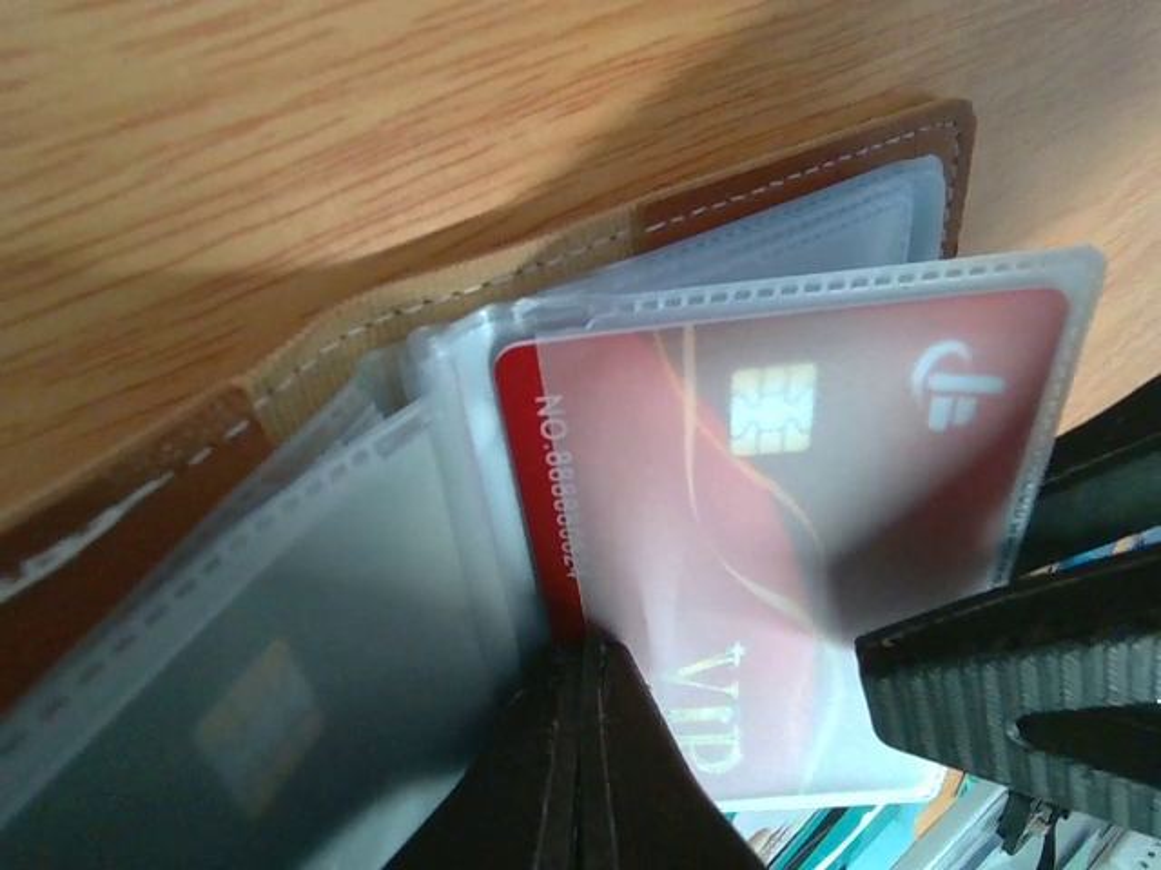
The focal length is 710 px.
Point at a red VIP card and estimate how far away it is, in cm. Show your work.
Position in the image: (755, 490)
Edges: (539, 580), (1005, 529)
Size in pixels = sqrt((1005 - 539)^2 + (580 - 529)^2) = 469 px
True size: about 5.4 cm
Distance = focal length * true size / size in pixels = 710 * 5.4 / 469 = 8.2 cm
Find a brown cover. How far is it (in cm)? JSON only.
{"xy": [111, 521], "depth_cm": 5.7}
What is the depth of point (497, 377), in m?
0.069
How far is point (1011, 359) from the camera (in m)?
0.069
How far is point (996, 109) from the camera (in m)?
0.102
